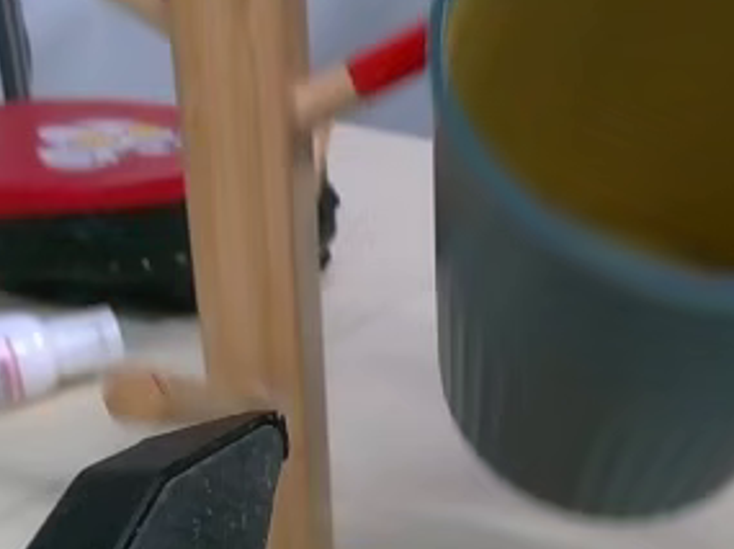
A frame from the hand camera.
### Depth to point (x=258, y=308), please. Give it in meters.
about 0.209 m

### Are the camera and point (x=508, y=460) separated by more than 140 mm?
yes

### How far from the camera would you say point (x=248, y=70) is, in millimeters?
about 195 mm

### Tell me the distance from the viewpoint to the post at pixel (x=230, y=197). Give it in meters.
about 0.203 m

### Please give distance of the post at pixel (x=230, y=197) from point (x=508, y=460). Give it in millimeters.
about 81 mm

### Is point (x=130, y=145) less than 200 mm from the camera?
no

